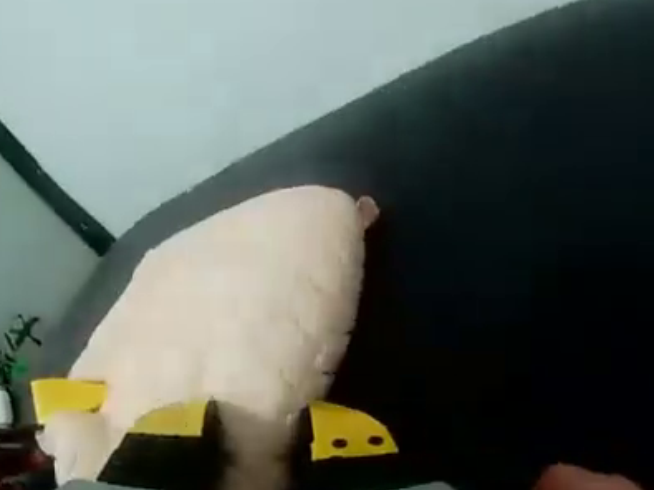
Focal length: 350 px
**Question:** Give me the range from the camera to point (x=507, y=2). I need it in mm. Roughly is fine. Tell me briefly.
**Answer:** Close to 249 millimetres.

**Question:** Give me the range from the camera to point (x=129, y=202). I need it in mm. Roughly is fine. Tell me briefly.
**Answer:** Close to 631 millimetres.

**Question:** Give me the range from the camera to point (x=57, y=131). I need it in mm. Roughly is fine. Tell me briefly.
**Answer:** Close to 515 millimetres.

**Question:** Give me the range from the camera to point (x=479, y=290). I need it in mm. Roughly is fine. Tell me briefly.
**Answer:** Close to 129 millimetres.

**Question:** Give me the range from the camera to point (x=426, y=254). I need it in mm. Roughly is fine. Tell me briefly.
**Answer:** Close to 159 millimetres.

**Question:** Give me the range from the camera to point (x=466, y=242). I need it in mm. Roughly is fine. Tell me briefly.
**Answer:** Close to 149 millimetres.

**Question:** How far is point (x=194, y=149) from me, looking through this camera (mm)? Roughly is fine. Tell me briefly.
**Answer:** Around 492 millimetres.

**Question:** how far point (x=426, y=254) from point (x=466, y=242)
I need it in mm. Roughly is fine. Tell me briefly.
**Answer:** I'd say 20 millimetres.

